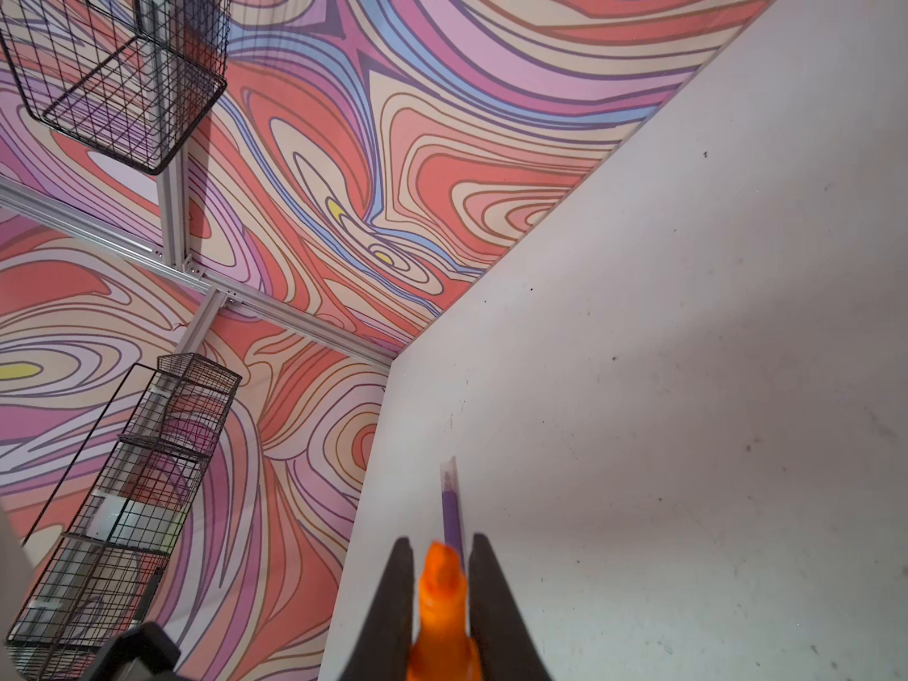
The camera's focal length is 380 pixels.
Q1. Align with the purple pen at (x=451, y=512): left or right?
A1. right

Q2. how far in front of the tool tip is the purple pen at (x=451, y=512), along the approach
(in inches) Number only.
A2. 8.6

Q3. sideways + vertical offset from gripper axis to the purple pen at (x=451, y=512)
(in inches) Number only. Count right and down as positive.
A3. 0.8, 9.6

